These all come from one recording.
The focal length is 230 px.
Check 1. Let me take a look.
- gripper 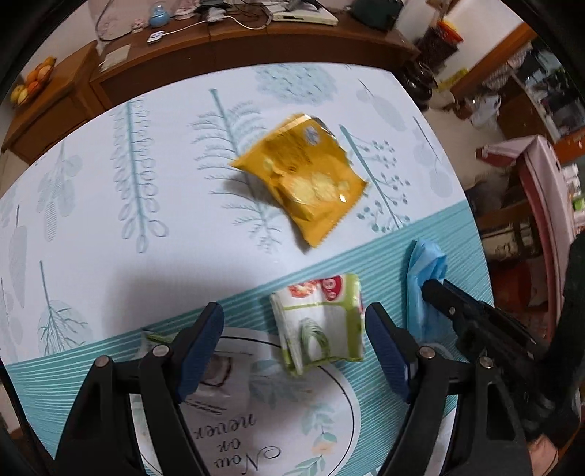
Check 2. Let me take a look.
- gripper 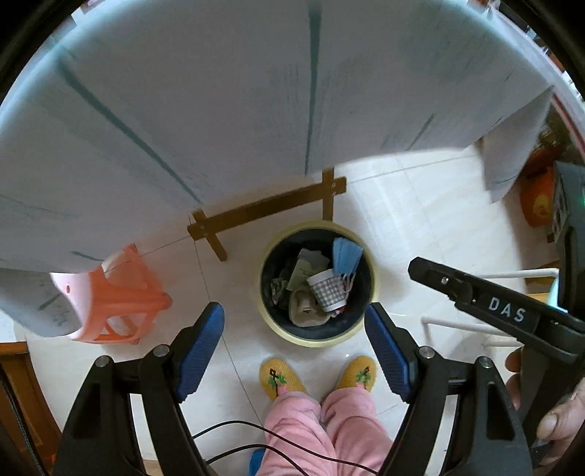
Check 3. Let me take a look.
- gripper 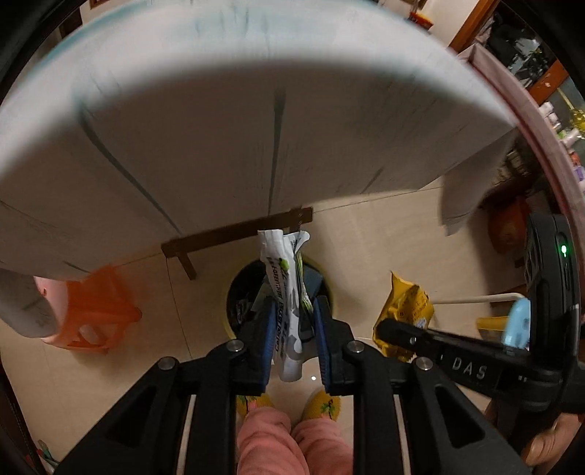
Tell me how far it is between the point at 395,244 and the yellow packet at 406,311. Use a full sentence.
As the crow flies, the point at 395,244 to the yellow packet at 406,311 is 28.6 in.
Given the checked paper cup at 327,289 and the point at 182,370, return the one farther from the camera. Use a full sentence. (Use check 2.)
Out of the checked paper cup at 327,289 and the point at 182,370, the one further from the camera is the checked paper cup at 327,289.
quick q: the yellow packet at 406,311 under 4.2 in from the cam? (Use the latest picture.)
No.
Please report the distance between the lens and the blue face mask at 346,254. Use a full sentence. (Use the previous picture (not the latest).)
Looking through the camera, the blue face mask at 346,254 is about 17.2 in away.
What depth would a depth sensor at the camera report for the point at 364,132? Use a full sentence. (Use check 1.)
Relative to the camera, the point at 364,132 sits at a depth of 7.2 in.
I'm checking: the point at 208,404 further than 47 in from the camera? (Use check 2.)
No.
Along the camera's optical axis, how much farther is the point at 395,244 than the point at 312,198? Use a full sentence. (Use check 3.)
Compared with the point at 312,198, the point at 395,244 is farther from the lens by 23.7 in.
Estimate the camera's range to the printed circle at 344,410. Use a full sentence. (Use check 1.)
Relative to the camera, the printed circle at 344,410 sits at a depth of 5.4 in.
